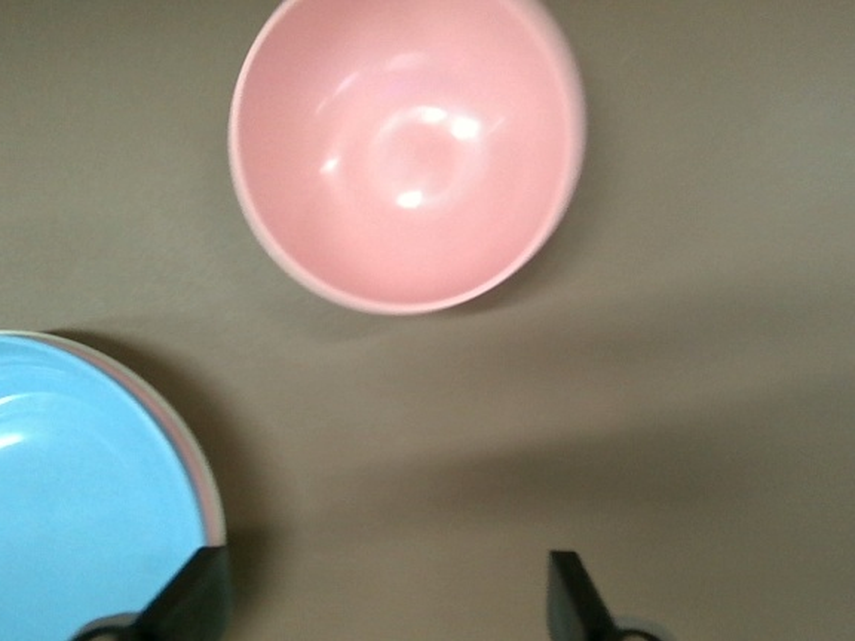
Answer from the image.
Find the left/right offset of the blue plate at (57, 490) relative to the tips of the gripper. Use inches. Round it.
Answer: 7 inches to the left or so.
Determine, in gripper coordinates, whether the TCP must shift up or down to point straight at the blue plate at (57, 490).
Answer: Shift down.
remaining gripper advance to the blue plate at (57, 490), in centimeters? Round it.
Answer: 13 centimeters in the pointing direction.
